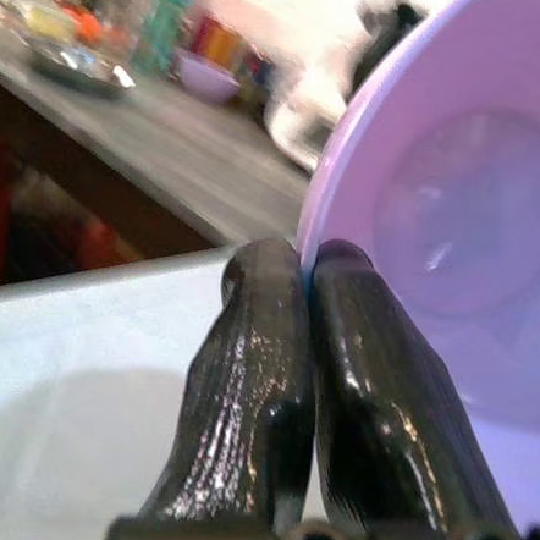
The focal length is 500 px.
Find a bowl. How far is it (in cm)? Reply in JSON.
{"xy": [209, 81], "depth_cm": 94.1}
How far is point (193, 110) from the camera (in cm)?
83.0
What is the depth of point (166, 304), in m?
0.262
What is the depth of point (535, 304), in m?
0.150
